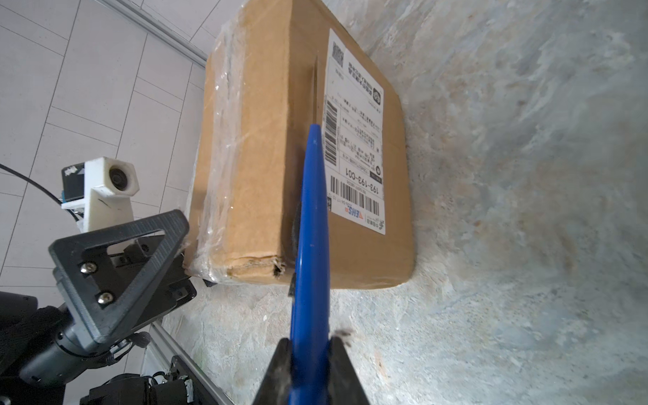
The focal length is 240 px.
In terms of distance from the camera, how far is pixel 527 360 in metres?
0.166

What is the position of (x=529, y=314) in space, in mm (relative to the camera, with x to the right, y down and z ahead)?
(140, 72, 172)

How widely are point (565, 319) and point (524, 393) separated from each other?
5.2 centimetres

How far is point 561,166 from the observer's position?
18.2cm

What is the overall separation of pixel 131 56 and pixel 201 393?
0.772 m

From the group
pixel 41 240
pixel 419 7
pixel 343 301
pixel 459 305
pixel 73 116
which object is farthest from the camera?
pixel 73 116

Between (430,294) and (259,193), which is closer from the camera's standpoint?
(259,193)

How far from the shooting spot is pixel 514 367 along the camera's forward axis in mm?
169

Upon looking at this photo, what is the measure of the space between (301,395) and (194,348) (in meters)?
0.507

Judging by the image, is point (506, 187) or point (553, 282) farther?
point (506, 187)

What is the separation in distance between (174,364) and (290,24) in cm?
59.4

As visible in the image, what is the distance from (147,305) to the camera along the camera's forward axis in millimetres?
174

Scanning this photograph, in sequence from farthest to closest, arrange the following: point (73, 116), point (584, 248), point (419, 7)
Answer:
point (73, 116), point (419, 7), point (584, 248)

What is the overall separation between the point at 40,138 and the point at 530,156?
83.8 centimetres

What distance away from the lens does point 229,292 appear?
410 millimetres

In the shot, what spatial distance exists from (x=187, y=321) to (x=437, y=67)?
0.596m

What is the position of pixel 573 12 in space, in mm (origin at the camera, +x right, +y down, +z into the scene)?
(182, -130, 201)

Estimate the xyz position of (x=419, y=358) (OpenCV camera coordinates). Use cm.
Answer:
(8.1, 12.5, 20.5)

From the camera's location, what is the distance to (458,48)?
249 millimetres

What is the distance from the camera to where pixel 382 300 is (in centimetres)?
23.6

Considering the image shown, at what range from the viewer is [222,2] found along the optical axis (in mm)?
579

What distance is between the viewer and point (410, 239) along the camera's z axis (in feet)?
0.745

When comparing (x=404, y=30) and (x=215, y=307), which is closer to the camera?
(x=404, y=30)
